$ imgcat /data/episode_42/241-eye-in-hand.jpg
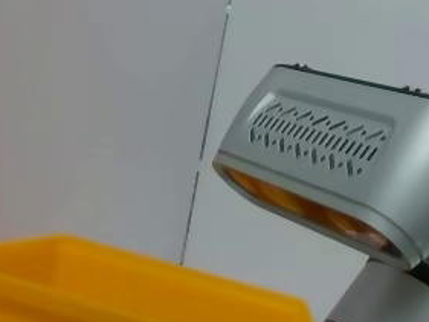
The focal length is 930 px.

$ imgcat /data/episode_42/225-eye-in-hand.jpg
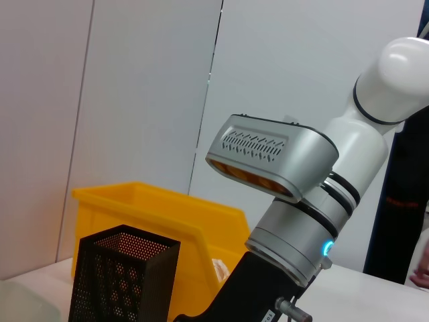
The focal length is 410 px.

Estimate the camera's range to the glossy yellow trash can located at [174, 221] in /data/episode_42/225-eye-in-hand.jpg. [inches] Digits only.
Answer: 17.9
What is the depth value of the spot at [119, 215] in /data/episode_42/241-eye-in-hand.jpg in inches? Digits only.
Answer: 31.9
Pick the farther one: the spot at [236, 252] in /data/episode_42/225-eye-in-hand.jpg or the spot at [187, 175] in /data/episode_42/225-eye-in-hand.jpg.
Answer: spot at [187, 175] in /data/episode_42/225-eye-in-hand.jpg
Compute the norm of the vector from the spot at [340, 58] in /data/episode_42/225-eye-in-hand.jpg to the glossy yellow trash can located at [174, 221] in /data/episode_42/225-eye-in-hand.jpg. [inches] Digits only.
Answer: 21.7
